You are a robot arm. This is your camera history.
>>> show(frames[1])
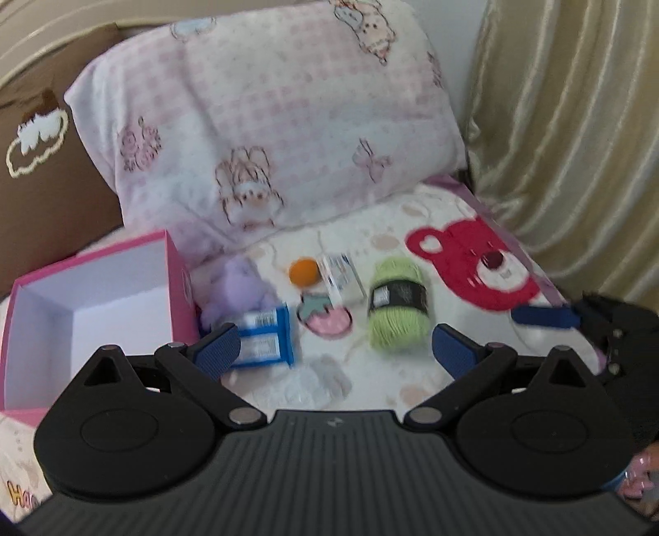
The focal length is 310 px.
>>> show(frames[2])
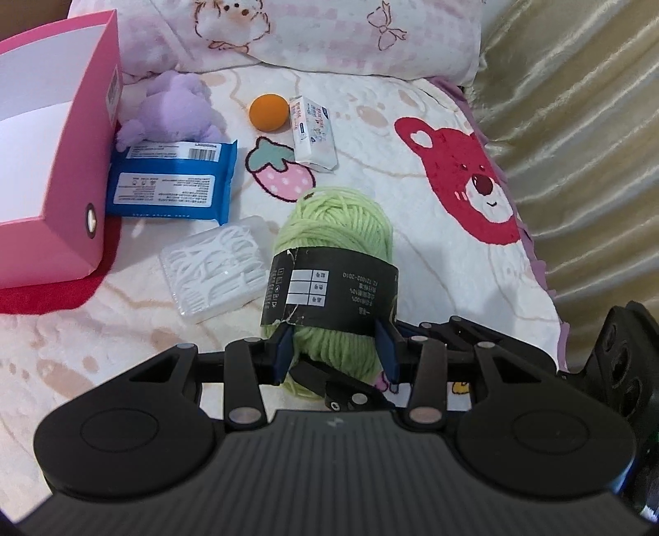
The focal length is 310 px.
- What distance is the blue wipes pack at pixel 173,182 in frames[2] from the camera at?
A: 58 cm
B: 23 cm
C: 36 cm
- B
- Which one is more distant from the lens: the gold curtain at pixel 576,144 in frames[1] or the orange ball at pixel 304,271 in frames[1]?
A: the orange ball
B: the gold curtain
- B
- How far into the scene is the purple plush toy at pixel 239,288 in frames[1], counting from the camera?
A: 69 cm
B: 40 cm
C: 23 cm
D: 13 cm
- B
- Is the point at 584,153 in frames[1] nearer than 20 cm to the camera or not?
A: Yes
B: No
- B
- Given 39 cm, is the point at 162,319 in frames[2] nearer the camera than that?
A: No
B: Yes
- B
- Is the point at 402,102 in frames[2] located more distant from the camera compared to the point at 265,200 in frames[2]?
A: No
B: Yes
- B
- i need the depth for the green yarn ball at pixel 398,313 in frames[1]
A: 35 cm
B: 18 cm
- A
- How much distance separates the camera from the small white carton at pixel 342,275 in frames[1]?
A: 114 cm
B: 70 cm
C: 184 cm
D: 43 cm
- D
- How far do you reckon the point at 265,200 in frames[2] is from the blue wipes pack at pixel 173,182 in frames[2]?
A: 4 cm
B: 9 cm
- B
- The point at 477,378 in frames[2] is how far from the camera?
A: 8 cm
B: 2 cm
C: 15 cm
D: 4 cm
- A
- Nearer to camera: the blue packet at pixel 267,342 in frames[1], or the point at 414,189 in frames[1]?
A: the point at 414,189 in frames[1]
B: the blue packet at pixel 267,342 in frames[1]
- B
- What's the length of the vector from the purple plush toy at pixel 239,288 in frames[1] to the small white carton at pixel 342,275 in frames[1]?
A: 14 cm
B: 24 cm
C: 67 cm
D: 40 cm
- A
